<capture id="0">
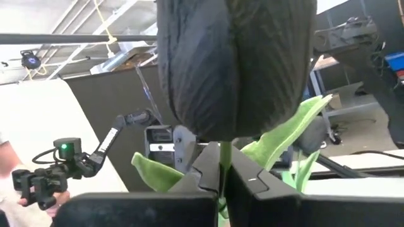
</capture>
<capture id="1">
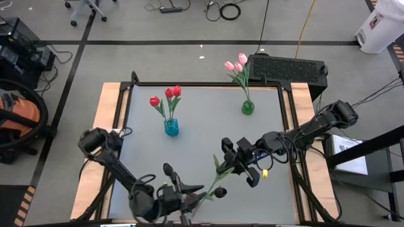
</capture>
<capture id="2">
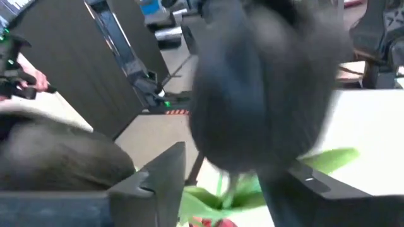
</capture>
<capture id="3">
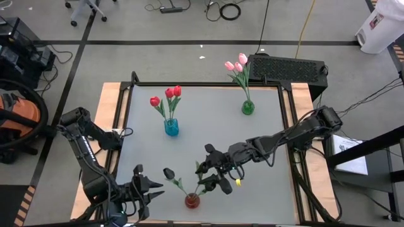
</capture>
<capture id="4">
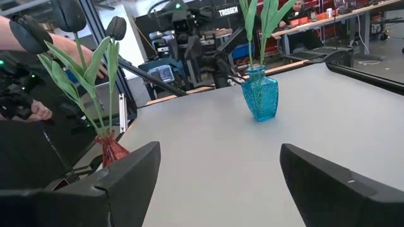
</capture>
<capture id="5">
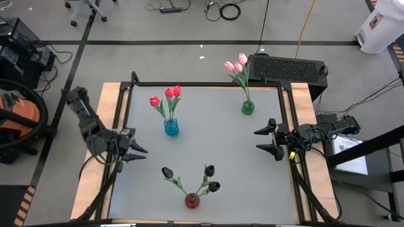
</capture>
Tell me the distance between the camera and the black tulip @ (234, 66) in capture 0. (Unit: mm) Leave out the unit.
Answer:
61
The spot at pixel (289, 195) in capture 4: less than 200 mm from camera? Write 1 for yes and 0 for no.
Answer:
0
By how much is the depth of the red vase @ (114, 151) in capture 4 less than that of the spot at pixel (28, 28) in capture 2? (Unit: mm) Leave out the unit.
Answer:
1114
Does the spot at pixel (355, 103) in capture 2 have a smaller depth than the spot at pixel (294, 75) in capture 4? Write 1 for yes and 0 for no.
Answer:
1
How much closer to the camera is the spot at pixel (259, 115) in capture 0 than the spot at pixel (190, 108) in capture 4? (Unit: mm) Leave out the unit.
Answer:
623
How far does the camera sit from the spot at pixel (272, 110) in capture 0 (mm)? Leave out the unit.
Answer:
71
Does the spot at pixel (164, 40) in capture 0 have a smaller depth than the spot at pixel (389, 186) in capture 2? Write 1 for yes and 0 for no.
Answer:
1
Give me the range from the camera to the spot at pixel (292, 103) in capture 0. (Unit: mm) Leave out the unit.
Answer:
72
